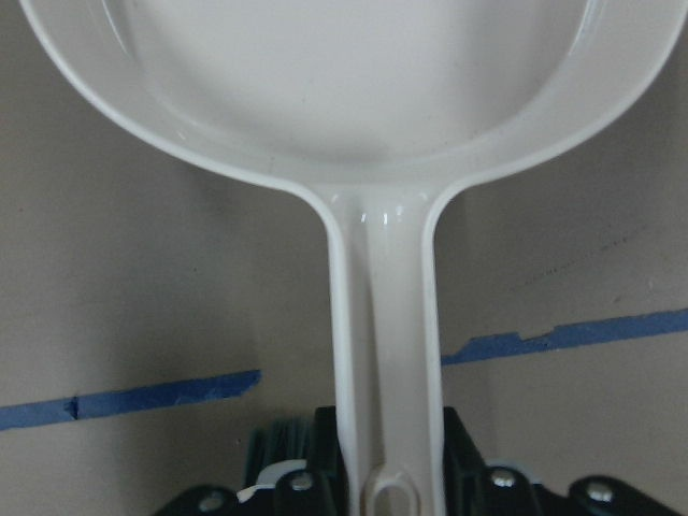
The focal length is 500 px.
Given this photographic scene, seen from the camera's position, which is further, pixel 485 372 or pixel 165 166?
pixel 485 372

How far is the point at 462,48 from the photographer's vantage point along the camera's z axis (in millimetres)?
186

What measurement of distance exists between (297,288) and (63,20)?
12.0 cm

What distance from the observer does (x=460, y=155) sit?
17.5 centimetres

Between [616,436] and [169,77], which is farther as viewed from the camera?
[616,436]

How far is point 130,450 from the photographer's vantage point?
0.212 metres

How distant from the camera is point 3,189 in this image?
0.639 ft

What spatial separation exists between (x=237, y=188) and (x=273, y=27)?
0.199ft

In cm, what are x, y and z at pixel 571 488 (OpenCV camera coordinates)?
(4.6, 4.9, 10.5)

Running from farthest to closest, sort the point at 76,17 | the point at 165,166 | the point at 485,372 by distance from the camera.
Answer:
the point at 485,372
the point at 165,166
the point at 76,17

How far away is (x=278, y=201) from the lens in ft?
0.652

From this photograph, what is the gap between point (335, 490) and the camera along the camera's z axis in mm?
114

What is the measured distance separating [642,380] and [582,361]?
0.096 ft

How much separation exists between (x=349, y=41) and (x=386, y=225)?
0.081 meters

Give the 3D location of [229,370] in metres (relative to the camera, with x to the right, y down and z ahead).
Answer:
(-0.051, 0.047, 0.209)

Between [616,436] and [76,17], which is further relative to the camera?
[616,436]

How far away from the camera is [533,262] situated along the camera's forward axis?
208 mm

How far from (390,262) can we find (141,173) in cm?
11.1

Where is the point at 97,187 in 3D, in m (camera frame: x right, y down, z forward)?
(-0.099, -0.027, 0.195)

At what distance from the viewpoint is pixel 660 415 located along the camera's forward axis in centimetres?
22.2

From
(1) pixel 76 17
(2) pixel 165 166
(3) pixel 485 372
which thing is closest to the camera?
(1) pixel 76 17

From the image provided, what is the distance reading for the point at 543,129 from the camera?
0.164 m
